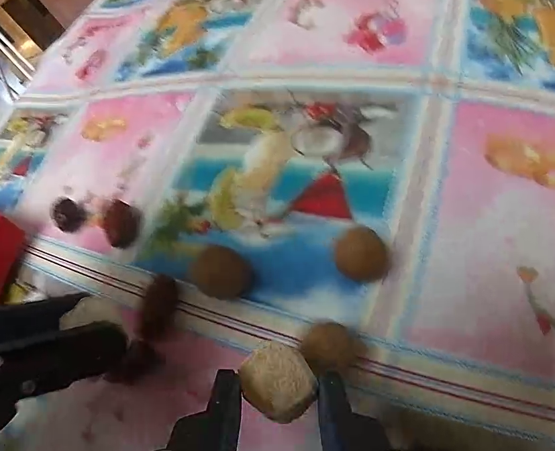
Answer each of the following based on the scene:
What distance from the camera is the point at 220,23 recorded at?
1.031 feet

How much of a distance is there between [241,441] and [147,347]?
66 mm

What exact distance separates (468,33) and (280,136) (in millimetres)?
135

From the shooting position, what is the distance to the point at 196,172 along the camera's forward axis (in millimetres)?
231

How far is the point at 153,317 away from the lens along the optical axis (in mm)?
180

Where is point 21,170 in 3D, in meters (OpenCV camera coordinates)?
(-0.232, -0.057, 0.324)

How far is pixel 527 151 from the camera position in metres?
0.17

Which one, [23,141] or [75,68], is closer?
[23,141]

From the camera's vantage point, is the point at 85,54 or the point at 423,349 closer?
the point at 423,349

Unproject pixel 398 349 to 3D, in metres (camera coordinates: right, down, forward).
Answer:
(0.046, 0.046, 0.147)

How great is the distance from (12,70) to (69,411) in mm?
2307

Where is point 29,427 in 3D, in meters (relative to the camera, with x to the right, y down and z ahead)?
(-0.142, 0.110, 0.184)

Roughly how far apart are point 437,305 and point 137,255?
0.507 ft

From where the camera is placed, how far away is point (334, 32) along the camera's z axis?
9.99 inches

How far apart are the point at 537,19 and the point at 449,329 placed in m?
0.21

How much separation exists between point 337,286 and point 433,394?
0.06 metres

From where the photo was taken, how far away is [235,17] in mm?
310

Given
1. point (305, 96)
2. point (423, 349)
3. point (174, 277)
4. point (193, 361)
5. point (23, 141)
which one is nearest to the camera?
point (423, 349)

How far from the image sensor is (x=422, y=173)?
0.18 meters

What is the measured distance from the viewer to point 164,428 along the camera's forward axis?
0.16m

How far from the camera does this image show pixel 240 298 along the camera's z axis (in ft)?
0.59

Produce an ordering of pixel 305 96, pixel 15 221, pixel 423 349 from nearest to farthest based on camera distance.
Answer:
pixel 423 349 < pixel 305 96 < pixel 15 221

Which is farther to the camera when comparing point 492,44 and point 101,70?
point 101,70
